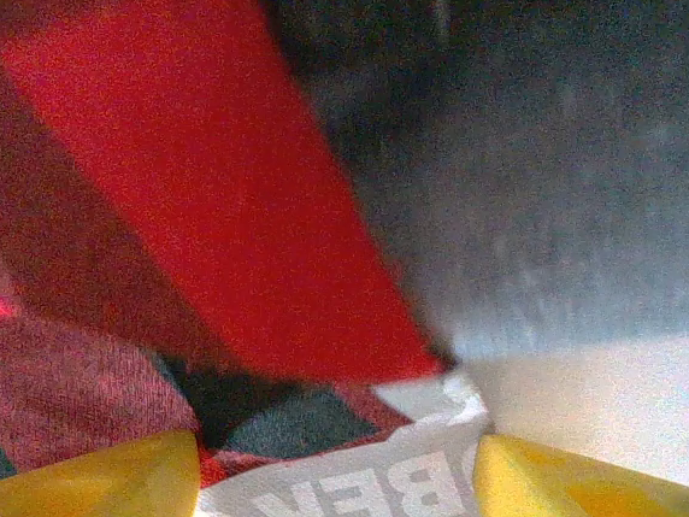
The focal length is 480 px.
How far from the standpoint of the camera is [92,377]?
8.6 cm

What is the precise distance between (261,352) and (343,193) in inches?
1.28

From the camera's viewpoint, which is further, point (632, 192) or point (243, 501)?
point (243, 501)

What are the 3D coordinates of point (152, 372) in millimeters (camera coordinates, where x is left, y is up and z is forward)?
(36, -22, 87)

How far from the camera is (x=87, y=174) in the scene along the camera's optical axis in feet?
0.244

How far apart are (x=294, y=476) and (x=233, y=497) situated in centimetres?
1.5

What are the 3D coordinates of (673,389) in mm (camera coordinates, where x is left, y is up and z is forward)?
(-60, -24, 87)

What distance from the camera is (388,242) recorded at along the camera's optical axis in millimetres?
81

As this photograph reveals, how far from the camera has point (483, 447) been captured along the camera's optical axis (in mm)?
88

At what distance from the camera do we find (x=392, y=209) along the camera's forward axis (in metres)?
0.079

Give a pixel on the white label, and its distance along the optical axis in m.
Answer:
[348, 503], 0.097 m

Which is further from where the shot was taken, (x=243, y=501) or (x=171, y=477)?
(x=243, y=501)

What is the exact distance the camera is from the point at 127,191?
7.5 centimetres

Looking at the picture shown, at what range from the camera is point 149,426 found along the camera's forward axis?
91 millimetres

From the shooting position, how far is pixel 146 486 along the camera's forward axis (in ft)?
0.227
